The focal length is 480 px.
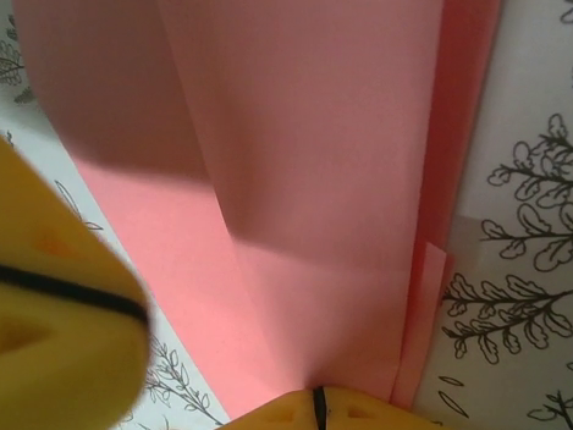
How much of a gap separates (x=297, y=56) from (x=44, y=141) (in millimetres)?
76

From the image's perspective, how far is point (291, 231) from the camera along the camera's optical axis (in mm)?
81

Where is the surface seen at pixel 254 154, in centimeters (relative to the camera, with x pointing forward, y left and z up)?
(8.1, 0.5, 1.0)

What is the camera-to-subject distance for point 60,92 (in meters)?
0.108

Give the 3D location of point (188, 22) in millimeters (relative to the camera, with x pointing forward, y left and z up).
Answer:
(81, 16, 32)

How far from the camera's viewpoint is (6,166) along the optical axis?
0.065 m

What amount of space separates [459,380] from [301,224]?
0.036 meters

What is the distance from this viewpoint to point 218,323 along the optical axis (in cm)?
10.2

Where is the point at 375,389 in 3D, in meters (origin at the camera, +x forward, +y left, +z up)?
(0.083, -0.016, -0.031)

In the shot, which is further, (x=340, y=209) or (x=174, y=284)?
(x=174, y=284)

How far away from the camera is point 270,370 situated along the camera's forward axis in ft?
0.318

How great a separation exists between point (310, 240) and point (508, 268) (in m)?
0.031

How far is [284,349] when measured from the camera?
9.2 cm

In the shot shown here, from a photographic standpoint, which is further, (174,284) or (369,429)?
(174,284)

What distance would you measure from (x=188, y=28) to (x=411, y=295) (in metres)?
0.057

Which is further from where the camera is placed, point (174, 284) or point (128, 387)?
point (174, 284)

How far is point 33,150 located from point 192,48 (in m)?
0.062

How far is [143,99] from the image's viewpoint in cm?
9.4

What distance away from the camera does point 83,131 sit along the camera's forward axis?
0.107 meters

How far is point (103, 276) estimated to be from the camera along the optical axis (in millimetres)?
59
